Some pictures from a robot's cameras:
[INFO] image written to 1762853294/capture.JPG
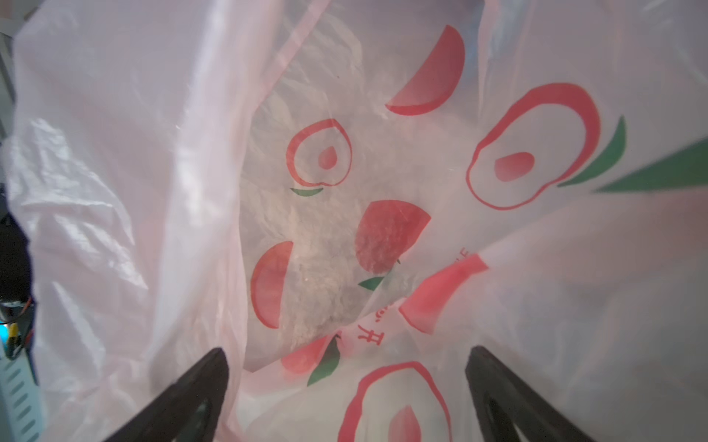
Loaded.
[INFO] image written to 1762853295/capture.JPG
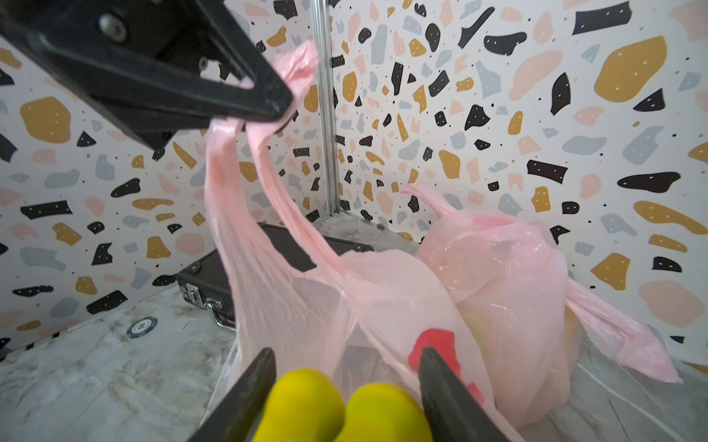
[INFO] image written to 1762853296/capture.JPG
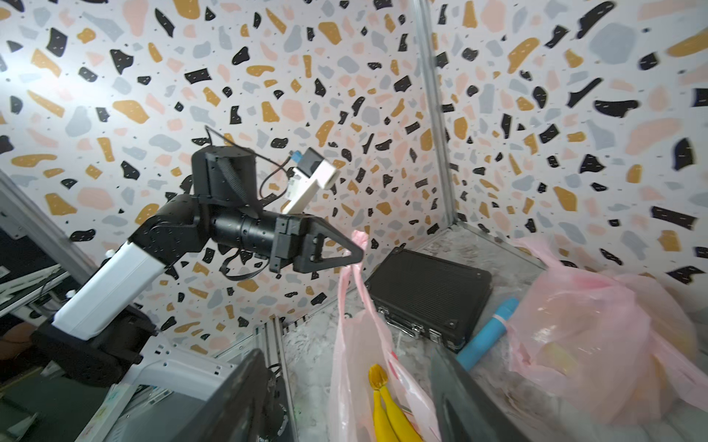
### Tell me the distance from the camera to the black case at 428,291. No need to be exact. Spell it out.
six hundred thirty-eight millimetres

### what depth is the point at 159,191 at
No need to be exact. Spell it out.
six hundred fourteen millimetres

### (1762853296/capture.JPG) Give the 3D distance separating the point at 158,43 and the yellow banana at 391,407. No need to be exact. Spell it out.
eight hundred sixty-eight millimetres

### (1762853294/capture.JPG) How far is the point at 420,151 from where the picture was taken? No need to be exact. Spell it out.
one hundred eighty-eight millimetres

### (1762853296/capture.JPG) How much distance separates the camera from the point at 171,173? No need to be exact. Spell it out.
six hundred fourteen millimetres

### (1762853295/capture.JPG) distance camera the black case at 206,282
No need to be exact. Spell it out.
four hundred four millimetres

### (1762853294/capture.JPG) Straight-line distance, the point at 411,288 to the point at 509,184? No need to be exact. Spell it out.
ninety-six millimetres

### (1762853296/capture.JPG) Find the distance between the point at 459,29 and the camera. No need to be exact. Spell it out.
six hundred fifteen millimetres

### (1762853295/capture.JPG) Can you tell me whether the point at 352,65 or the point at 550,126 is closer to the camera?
the point at 550,126

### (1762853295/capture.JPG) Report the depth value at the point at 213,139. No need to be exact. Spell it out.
one hundred three millimetres

